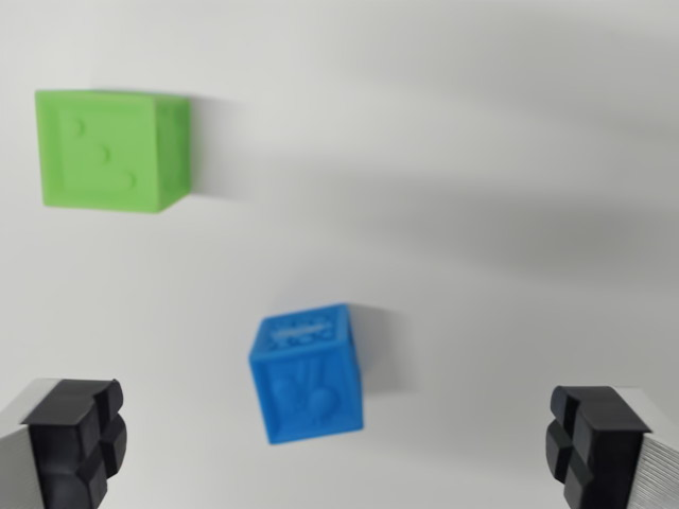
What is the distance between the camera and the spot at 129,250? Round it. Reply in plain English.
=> The spot at 129,250 lies at roughly 32 cm from the camera.
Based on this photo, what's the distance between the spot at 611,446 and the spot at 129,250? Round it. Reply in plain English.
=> Taking depth into account, the spot at 611,446 and the spot at 129,250 are 29 cm apart.
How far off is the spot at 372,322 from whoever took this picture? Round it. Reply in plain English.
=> The distance between the lens and the spot at 372,322 is 33 cm.
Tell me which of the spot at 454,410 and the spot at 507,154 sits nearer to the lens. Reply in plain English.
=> The spot at 454,410 and the spot at 507,154 differ in depth, and the closer of them is the spot at 507,154.
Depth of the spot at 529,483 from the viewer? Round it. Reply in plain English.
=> The spot at 529,483 lies at roughly 36 cm from the camera.
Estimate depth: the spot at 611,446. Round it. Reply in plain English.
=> The spot at 611,446 sits 9 cm from the camera.
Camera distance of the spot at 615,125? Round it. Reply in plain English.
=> The estimated depth of the spot at 615,125 from the camera is 30 cm.
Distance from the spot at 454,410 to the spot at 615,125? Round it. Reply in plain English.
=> A string stretched from the spot at 615,125 to the spot at 454,410 would measure 19 cm.
